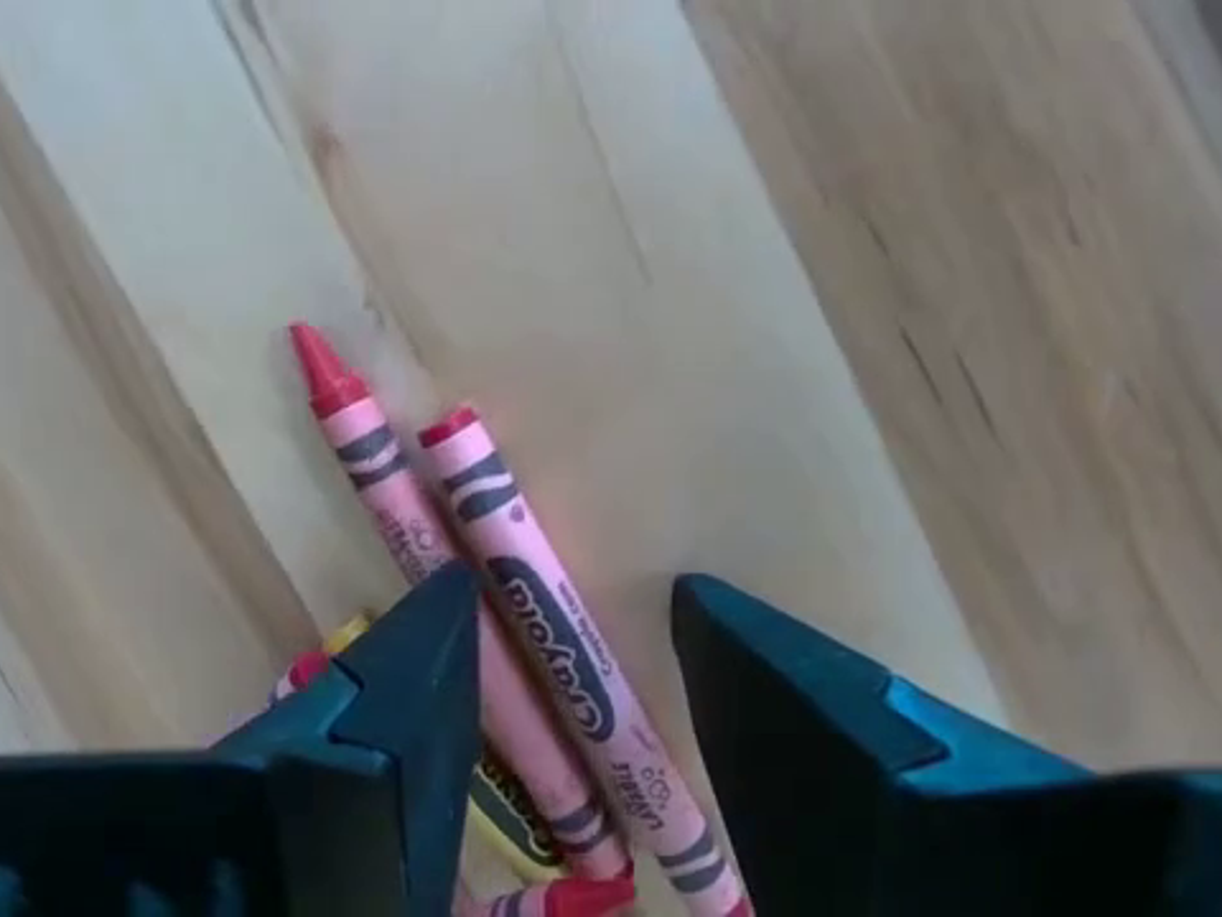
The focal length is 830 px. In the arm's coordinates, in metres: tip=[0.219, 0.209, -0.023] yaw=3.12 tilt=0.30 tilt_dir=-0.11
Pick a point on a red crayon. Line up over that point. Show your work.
Red crayon: pixel (622, 742)
Going straight down, the gripper lands at: (605, 599)
Gap right in the picture ≈ 0.005 m
Gap up in the picture ≈ -0.010 m
Picture right, in the arm's axes = (cos(yaw), sin(yaw)) = (cos(3.12), sin(3.12)) = (-1.000, 0.022)
Picture up, in the arm's axes = (-sin(yaw), cos(yaw)) = (-0.022, -1.000)
Move = gap right × picture right + gap up × picture up = 0.005 × (-1.000, 0.022) + (-0.010) × (-0.022, -1.000) = (-0.005, 0.010) m
Target = tip + move = (0.219, 0.209) + (-0.005, 0.010) = (0.214, 0.219) m
Length of the move = √((-0.005)² + 0.010²) = 0.011 m
Already lined up (within 0.02 m)? 0.011 < 0.02, so yes
